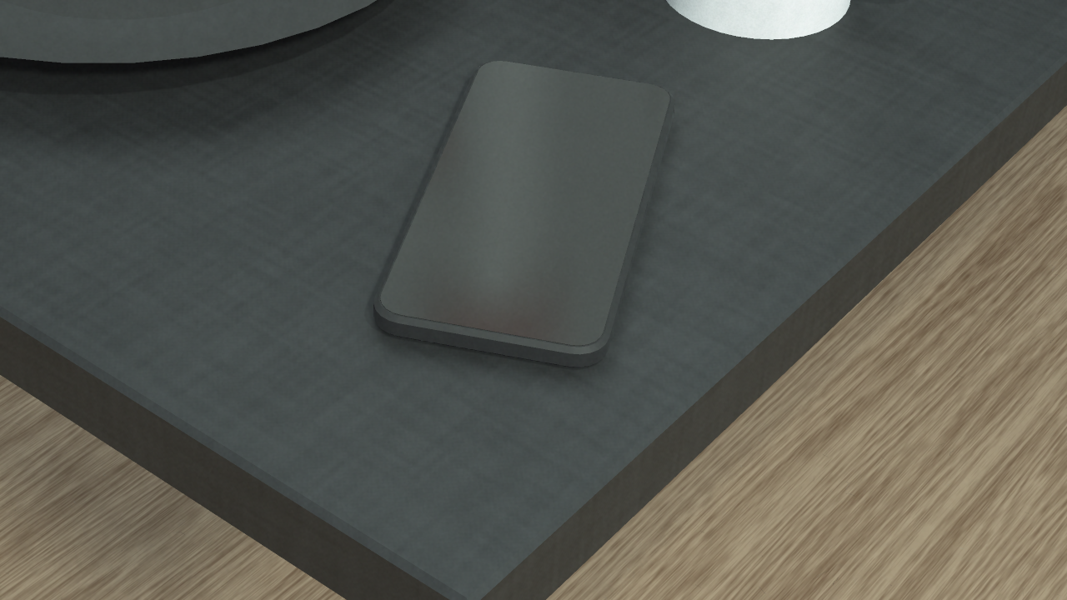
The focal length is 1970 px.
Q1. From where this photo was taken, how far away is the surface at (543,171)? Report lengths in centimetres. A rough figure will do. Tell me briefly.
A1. 64 centimeters.

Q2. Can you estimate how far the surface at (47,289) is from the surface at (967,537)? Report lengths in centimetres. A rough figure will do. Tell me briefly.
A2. 102 centimeters or so.

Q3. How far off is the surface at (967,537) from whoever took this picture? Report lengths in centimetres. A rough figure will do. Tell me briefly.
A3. Close to 148 centimeters.

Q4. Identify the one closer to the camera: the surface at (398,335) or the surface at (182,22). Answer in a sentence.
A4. That's the surface at (398,335).

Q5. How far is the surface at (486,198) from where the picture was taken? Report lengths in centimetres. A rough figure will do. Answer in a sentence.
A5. The depth is 63 centimeters.

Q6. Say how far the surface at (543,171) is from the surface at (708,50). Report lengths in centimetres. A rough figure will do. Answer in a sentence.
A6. That's roughly 11 centimeters.

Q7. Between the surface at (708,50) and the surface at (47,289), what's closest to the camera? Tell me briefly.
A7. The surface at (47,289), by the look of it.

